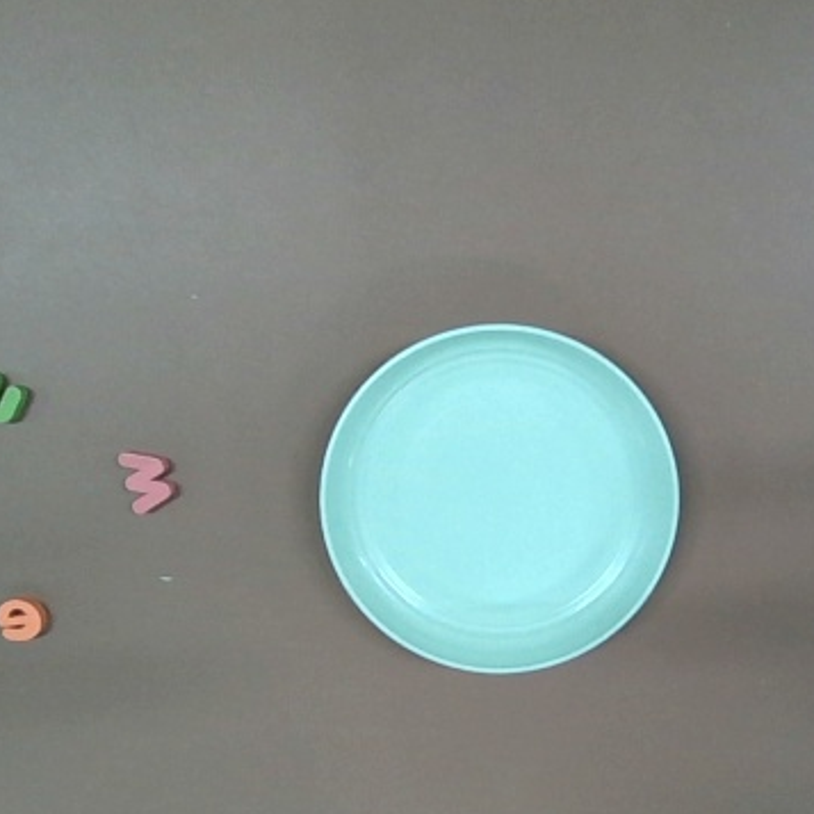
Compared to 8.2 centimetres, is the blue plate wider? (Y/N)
Y.
